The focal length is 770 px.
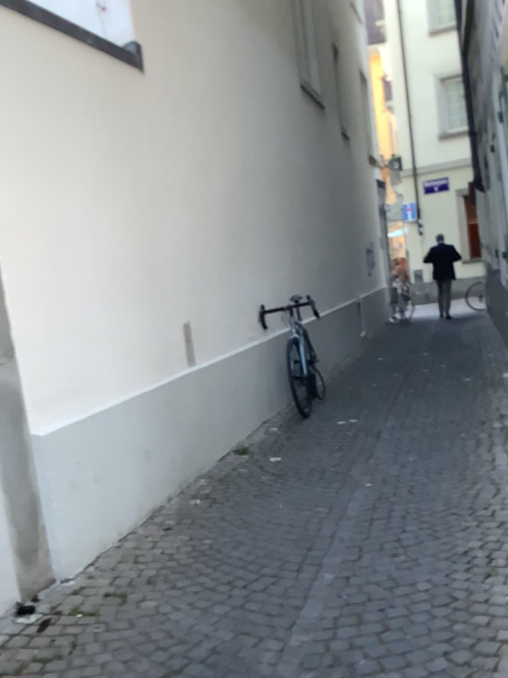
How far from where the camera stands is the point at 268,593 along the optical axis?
9.84 ft

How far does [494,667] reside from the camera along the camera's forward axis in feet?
7.30

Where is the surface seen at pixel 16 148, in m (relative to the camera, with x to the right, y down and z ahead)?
(-1.03, -0.82, 3.32)

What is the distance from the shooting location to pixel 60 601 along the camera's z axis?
302 centimetres

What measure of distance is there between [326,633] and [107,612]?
857 mm

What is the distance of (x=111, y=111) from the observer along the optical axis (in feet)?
14.0

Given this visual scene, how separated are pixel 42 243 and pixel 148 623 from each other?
67.2 inches

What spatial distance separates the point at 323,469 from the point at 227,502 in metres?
0.78

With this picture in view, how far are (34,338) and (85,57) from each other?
165cm

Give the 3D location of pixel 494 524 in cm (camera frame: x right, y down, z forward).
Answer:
(104, 81, 339)

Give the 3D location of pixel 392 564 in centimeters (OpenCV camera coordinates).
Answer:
(56, 92, 315)

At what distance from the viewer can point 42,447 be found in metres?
3.24

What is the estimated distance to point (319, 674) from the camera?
2349 mm

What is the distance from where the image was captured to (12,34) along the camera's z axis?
3.38 m

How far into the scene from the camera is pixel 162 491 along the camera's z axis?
4.38 m

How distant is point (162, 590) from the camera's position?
10.1 ft
